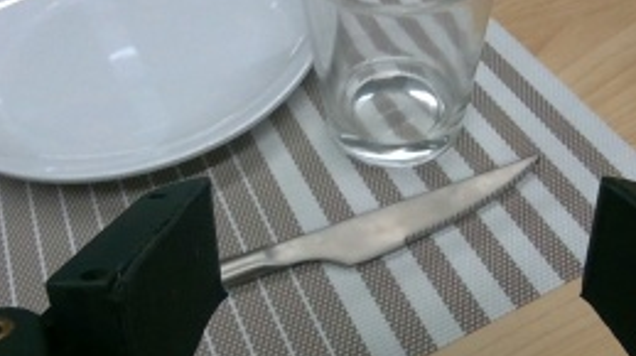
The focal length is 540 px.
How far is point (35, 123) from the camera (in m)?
0.258
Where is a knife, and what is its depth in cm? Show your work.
Pixel: (381, 229)
Opposite edges: (375, 210), (390, 252)
Apparent size = √((390 - 375)² + (252 - 210)²) = 45 px
Real size ≈ 1.9 cm
Depth = focal length · real size / apparent size = 540 · 1.9 / 45 = 22.8 cm
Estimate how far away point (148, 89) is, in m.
0.272
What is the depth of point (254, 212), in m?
0.231
